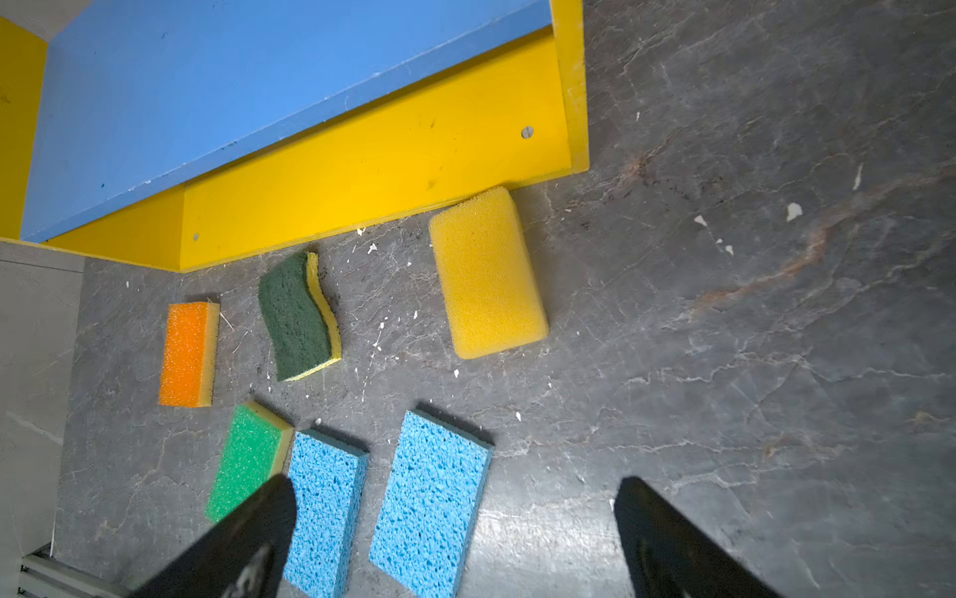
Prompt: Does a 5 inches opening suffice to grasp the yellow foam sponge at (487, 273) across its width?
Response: Yes

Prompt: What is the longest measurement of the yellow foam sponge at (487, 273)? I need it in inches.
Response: Roughly 4.5 inches

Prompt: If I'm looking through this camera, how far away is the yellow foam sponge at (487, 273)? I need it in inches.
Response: Roughly 10.1 inches

